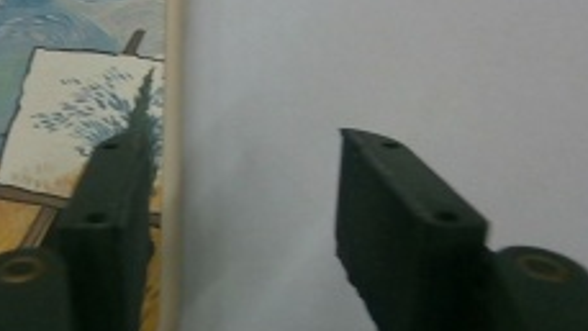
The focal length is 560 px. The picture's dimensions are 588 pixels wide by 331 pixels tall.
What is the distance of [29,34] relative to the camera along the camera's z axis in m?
0.134

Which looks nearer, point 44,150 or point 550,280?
point 550,280

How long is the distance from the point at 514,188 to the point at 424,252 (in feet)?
0.319

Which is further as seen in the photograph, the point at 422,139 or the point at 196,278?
the point at 422,139

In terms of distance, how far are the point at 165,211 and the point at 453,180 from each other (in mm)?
78

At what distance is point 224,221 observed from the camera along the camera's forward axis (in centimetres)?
14.5

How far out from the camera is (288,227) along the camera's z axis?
0.486 ft

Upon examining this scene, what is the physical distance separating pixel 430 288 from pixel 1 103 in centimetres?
10.6

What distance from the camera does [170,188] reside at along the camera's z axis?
0.445 ft

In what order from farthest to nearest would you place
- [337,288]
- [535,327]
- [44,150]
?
1. [337,288]
2. [44,150]
3. [535,327]

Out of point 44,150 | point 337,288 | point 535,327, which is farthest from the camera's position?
point 337,288

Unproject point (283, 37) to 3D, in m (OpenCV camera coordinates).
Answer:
(-0.003, -0.038, 0.163)

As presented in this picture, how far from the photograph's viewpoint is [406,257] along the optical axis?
79 mm

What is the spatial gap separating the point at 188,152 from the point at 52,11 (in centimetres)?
5.2

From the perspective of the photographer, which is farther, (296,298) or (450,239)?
(296,298)

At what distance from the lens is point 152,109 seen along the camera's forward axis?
135 millimetres

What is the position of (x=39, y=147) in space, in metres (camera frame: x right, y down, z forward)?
(-0.061, -0.004, 0.125)

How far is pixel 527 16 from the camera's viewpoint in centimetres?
18.0

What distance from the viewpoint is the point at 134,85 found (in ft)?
0.443

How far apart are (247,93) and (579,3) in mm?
107

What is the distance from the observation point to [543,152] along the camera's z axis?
167 millimetres

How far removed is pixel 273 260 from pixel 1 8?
0.097 metres

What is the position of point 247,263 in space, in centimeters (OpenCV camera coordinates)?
(-1.2, 2.5, 14.3)
